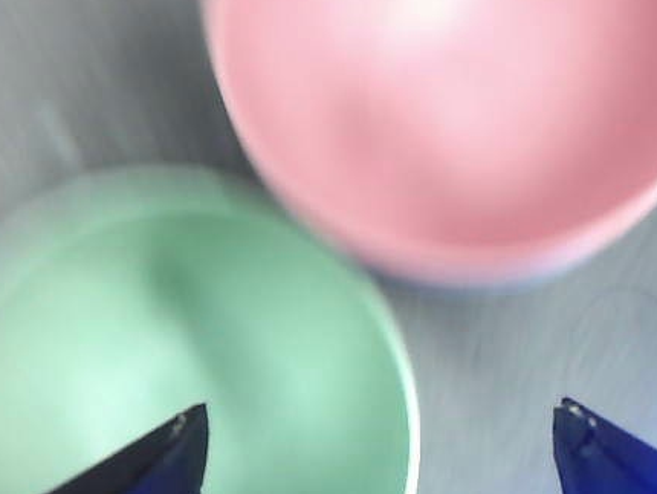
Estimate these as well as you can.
The left-right offset of the green bowl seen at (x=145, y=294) with respect to the end effector is 8.9 centimetres to the left.
In camera coordinates, the green bowl has a depth of 26.1 centimetres.
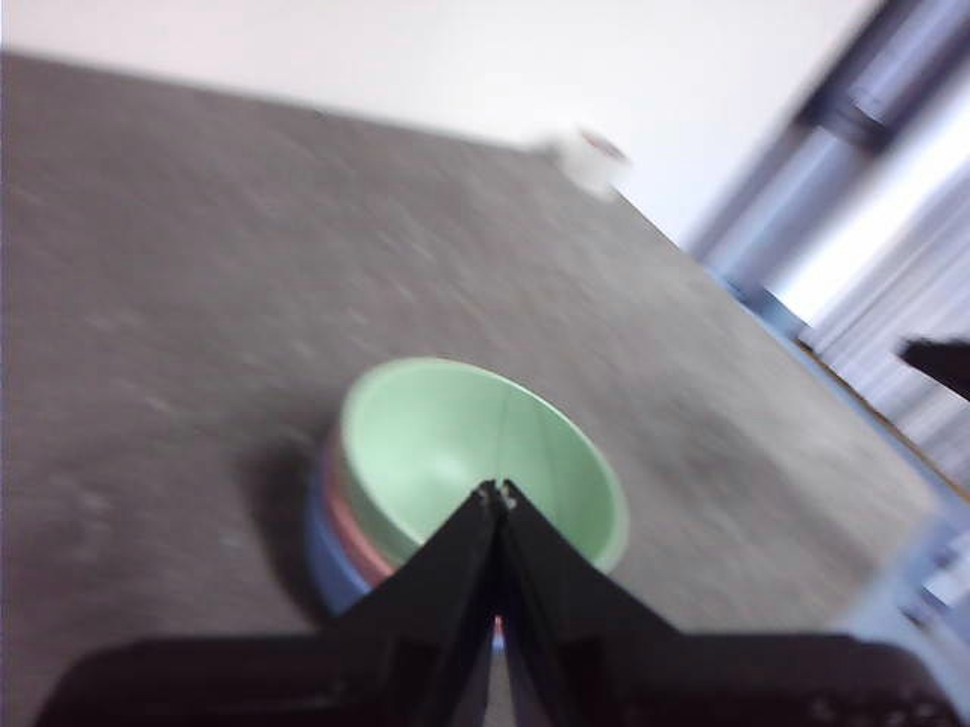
The left-right offset of the green bowl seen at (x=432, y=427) with respect to the end effector is 3.8 centimetres to the left.
In camera coordinates, the green bowl has a depth of 40.6 centimetres.
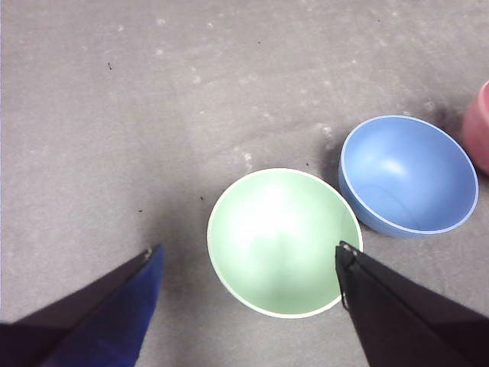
The left-right offset of the green bowl seen at (x=279, y=222) with respect to the end effector is 3.4 centimetres to the right.
In camera coordinates, the green bowl seen at (x=279, y=222) has a depth of 40.4 centimetres.
